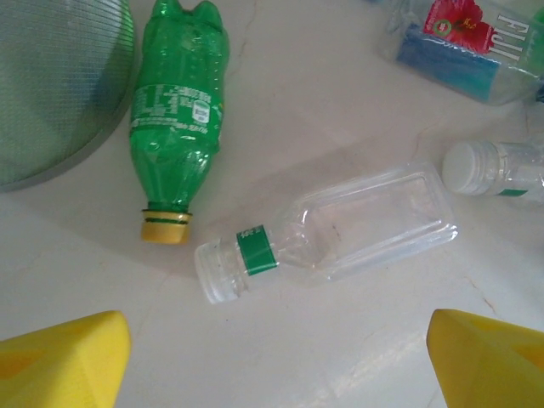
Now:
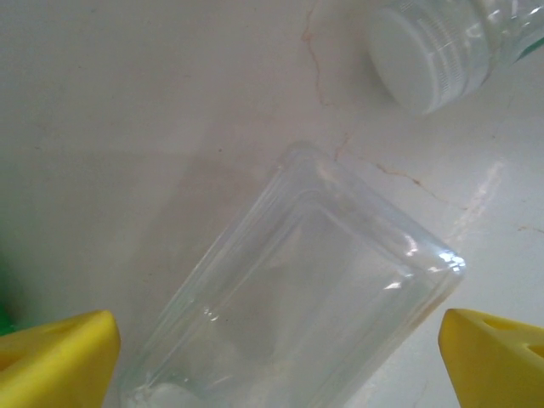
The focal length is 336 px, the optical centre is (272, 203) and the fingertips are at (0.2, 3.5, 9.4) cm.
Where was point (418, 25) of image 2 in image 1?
[475, 156]
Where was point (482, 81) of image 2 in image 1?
[484, 193]
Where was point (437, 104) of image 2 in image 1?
[463, 191]
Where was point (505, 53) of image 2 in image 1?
[496, 187]
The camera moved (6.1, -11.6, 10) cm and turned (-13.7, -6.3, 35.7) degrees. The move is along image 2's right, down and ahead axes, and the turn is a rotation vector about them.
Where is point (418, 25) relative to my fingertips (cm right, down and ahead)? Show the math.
Match in image 1: (475, 156)
Lens distortion: small
With the camera's turn undone = (475, 156) rotated by (13.7, 6.3, -35.7) degrees = (447, -80)
Shift in y = -80 - 25 = -105 px
Pixels from centre = -80 - 203 = -283 px
Depth = (focal length * move down - pixels from centre * move ahead) / shift = (336 * (-11.6) - (-283) * 10) / (-105) = (-3897.6 - (-2830)) / (-105) = -1067.6 / (-105) = 10.2 cm
Right of the camera = (x - centre x) * depth / focal length = (418 - 272) * 10.2 / 336 = 4.4 cm
Down from the camera = (y - centre y) * depth / focal length = (25 - 203) * 10.2 / 336 = -5.4 cm
Offset = (right, down, depth) - fingertips = (4.4, -5.4, 10.2) - (0.2, 3.5, 9.4) = (4.2, -8.9, 0.8) cm
Would closing now pinch that exact spot? no
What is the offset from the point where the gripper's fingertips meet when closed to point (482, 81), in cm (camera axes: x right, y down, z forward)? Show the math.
Match in image 1: (484, 193)
Lens distortion: small
With the camera's turn undone = (484, 193) rotated by (13.7, 6.3, -35.7) degrees = (478, -47)
Shift in y = -47 - 81 = -128 px
Pixels from centre = -47 - 203 = -250 px
Depth = (focal length * move down - pixels from centre * move ahead) / shift = (336 * (-11.6) - (-250) * 10) / (-128) = (-3897.6 - (-2500)) / (-128) = -1397.6 / (-128) = 10.9 cm
Right of the camera = (x - centre x) * depth / focal length = (482 - 272) * 10.9 / 336 = 6.8 cm
Down from the camera = (y - centre y) * depth / focal length = (81 - 203) * 10.9 / 336 = -4.0 cm
Offset = (right, down, depth) - fingertips = (6.8, -4.0, 10.9) - (0.2, 3.5, 9.4) = (6.6, -7.5, 1.5) cm
Would closing now pinch that exact spot? no
